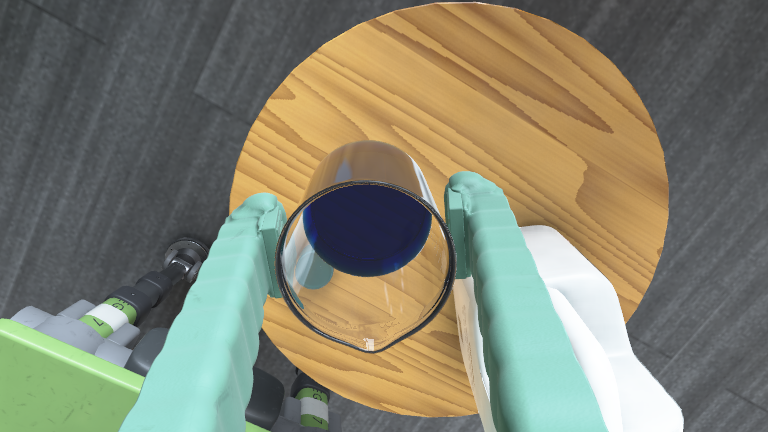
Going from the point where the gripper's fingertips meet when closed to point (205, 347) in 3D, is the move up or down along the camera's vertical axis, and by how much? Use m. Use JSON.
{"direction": "down", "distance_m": 0.028}

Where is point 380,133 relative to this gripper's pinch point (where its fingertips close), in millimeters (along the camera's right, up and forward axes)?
(5, 88, 254)

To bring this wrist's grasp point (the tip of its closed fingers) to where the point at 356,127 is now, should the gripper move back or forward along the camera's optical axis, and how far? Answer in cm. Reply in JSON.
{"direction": "forward", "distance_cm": 25.1}

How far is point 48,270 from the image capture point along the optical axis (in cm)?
106.7

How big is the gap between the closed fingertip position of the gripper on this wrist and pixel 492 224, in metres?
0.073

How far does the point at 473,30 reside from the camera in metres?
0.458

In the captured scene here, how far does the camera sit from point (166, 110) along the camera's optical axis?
96.3cm

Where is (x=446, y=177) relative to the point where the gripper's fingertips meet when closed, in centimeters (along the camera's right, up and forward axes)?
(7.4, 4.5, 27.0)

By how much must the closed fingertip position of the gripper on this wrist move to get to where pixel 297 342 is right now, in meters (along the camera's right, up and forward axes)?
(-0.093, -0.144, 0.330)

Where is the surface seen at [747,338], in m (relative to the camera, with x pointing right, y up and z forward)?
(0.883, -0.297, 1.166)

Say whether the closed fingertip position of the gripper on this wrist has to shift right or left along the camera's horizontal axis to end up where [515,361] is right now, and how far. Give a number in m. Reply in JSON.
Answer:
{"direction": "right", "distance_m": 0.036}

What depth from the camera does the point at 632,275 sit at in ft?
1.789

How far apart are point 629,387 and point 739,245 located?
0.957 meters

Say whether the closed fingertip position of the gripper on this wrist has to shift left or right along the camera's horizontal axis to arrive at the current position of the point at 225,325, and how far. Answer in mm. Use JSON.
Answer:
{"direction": "left", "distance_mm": 35}

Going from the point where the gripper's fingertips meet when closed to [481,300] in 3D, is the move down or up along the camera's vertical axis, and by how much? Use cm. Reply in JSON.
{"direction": "down", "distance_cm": 1.9}

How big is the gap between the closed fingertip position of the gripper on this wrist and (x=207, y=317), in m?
0.111

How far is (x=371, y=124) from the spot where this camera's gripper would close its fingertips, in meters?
0.269

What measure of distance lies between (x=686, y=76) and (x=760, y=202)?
34.5 cm

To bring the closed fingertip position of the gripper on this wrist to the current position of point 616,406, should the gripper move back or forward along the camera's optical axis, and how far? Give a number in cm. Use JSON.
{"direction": "forward", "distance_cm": 7.3}

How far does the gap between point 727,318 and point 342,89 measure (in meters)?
1.154
